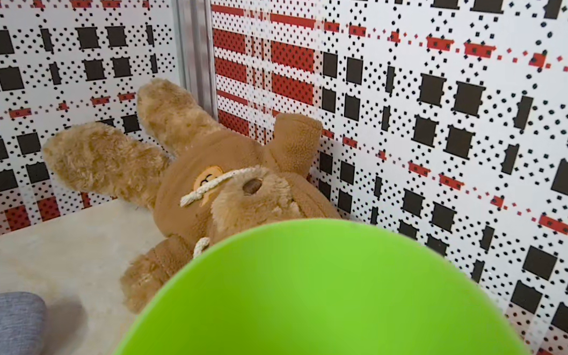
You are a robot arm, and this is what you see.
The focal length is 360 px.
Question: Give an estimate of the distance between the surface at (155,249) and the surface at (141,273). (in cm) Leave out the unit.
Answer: 2.3

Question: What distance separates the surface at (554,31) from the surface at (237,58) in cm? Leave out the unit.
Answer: 35.2

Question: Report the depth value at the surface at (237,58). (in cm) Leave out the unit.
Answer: 47.4

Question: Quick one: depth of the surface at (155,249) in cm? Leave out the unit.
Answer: 32.0

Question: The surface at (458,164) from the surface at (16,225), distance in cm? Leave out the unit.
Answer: 49.6

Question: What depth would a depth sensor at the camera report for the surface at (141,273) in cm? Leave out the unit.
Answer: 30.4

